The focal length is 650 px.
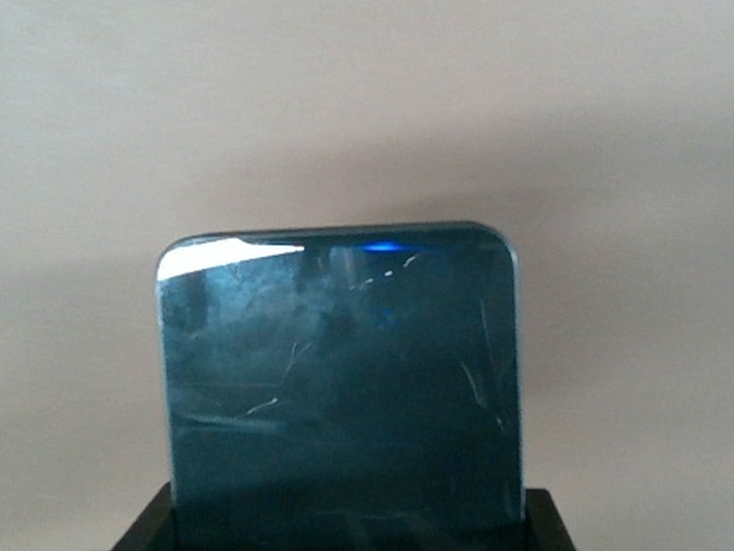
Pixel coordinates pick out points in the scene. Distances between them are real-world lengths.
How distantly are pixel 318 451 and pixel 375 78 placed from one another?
0.155 m

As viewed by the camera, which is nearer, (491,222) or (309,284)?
(309,284)

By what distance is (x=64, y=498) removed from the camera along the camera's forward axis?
276 mm

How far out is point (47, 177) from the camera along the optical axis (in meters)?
0.244

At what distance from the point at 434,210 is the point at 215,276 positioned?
138 millimetres

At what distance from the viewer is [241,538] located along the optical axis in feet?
0.449

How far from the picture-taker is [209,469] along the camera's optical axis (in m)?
0.137

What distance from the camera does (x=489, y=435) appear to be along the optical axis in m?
0.132

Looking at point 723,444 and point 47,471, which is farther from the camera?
point 723,444

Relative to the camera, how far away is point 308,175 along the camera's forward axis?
0.250 metres

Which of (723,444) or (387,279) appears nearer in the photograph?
(387,279)

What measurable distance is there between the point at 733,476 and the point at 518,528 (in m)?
0.225

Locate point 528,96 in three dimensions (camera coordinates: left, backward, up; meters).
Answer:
(-0.063, -0.248, 0.069)

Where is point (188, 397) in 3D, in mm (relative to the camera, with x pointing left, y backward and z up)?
(37, -136, -25)

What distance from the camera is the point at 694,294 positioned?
274mm

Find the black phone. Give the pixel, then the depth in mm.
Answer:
(343, 425), 134 mm

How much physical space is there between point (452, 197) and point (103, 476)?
0.603ft

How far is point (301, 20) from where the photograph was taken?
23.6 centimetres
